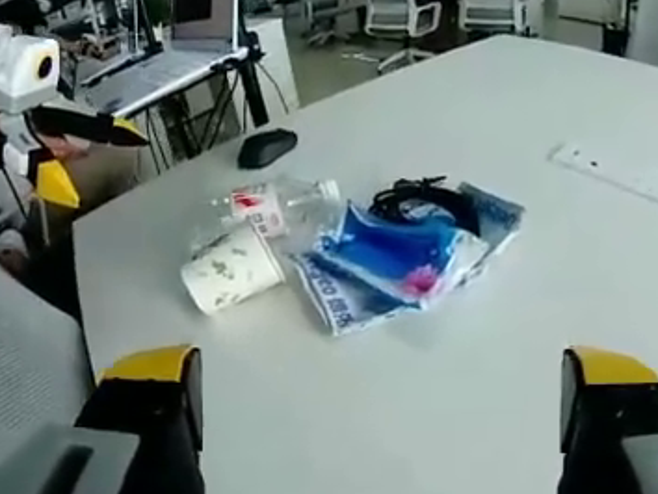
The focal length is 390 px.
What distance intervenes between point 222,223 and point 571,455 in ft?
1.36

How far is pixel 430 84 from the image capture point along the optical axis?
2.286 ft

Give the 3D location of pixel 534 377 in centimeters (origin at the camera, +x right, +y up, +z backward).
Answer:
(14.3, -10.2, -24.6)

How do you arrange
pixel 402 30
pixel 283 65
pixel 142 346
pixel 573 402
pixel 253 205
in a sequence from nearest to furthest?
1. pixel 573 402
2. pixel 142 346
3. pixel 253 205
4. pixel 283 65
5. pixel 402 30

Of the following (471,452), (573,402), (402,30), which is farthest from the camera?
(402,30)

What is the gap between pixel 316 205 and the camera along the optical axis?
1.409ft

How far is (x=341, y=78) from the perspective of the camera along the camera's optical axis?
3174mm

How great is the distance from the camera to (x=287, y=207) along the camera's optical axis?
1.326 feet

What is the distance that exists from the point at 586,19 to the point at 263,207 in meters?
5.43

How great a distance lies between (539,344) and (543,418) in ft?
0.21

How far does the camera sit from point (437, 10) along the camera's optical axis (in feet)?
8.54

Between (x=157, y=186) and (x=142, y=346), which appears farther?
(x=157, y=186)

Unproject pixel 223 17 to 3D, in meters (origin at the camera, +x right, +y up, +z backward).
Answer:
(-0.183, 0.364, -0.544)

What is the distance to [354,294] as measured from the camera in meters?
0.33

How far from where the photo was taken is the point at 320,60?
376.1 cm

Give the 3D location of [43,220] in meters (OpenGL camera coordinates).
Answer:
(-1.009, 0.040, -1.112)

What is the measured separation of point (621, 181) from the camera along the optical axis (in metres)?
0.37

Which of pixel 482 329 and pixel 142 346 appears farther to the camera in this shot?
pixel 142 346

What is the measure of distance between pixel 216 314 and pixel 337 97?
52.5cm

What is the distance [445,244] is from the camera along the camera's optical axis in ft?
0.96

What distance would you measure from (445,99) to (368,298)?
461 millimetres

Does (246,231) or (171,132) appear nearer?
(246,231)

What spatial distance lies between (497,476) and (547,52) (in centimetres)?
95.0
